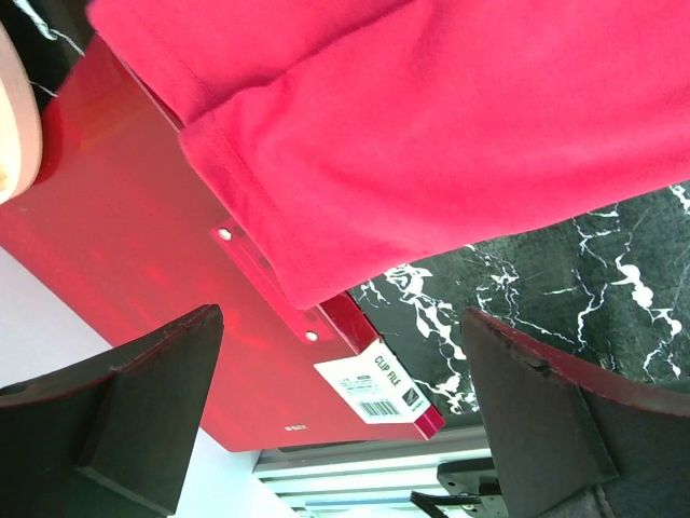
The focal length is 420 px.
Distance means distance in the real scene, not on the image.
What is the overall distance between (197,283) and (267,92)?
0.490 feet

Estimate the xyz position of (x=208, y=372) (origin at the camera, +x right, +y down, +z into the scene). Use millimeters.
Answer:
(-45, 36, 136)

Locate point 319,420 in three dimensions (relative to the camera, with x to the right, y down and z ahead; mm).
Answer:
(-22, 129, 345)

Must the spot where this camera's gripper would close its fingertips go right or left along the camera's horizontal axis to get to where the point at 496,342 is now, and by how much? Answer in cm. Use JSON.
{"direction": "right", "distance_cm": 4.4}

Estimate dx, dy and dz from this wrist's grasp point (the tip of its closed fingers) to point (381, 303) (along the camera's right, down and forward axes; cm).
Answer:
(2.3, 0.6, 11.2)

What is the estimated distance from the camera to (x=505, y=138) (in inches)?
6.92

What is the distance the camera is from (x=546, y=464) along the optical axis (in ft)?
0.294

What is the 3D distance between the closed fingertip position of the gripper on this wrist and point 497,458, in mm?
65

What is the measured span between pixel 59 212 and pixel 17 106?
0.089 meters

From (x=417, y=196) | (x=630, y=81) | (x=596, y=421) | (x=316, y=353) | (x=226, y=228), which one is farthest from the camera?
(x=316, y=353)

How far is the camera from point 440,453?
335 millimetres

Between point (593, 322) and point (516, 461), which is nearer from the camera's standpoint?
point (516, 461)

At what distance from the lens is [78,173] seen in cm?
26.1

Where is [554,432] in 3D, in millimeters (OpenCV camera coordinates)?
(43, 35, 86)

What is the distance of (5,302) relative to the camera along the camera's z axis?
330 millimetres

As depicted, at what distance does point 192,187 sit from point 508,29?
0.173 m

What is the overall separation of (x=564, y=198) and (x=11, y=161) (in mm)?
292

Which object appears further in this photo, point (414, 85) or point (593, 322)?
point (593, 322)

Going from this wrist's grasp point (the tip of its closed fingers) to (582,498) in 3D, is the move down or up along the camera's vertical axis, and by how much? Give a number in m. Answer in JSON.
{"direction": "down", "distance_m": 0.024}

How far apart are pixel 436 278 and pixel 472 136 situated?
0.087 metres

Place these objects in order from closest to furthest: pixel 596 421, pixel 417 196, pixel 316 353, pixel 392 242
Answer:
1. pixel 596 421
2. pixel 417 196
3. pixel 392 242
4. pixel 316 353

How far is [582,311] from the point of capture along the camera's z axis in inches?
8.80

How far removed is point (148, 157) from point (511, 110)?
188 millimetres

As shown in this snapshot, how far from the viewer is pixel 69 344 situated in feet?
1.170

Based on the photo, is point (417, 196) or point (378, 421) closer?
point (417, 196)

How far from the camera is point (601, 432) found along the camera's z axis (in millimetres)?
71

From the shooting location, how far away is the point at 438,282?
0.239 m
